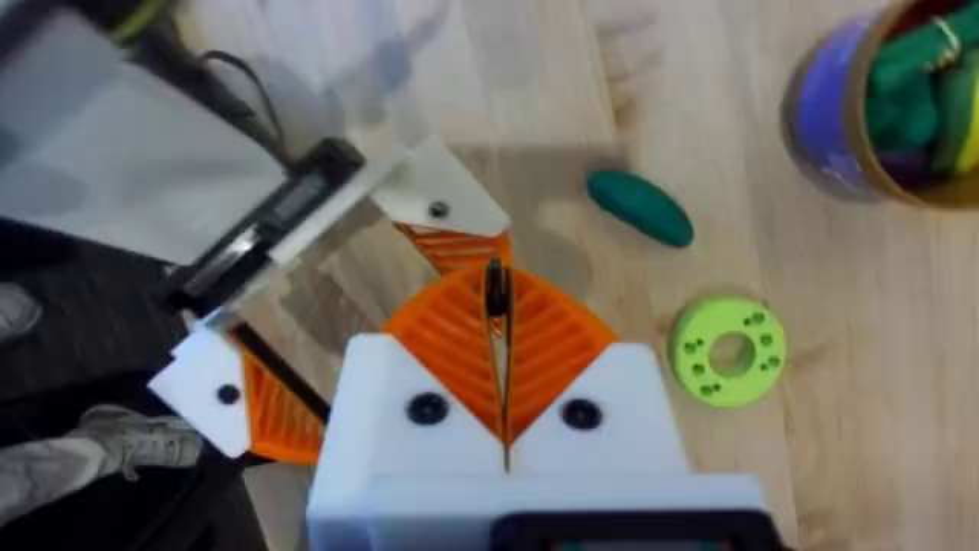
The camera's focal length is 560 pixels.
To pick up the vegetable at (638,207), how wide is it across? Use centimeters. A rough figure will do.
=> Roughly 3 centimeters
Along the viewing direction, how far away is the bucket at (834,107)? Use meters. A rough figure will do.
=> Roughly 0.35 meters
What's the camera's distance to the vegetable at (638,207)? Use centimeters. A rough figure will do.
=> Roughly 40 centimeters
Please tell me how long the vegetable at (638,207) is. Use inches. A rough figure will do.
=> Roughly 4 inches
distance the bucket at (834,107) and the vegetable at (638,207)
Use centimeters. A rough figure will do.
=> Roughly 13 centimeters
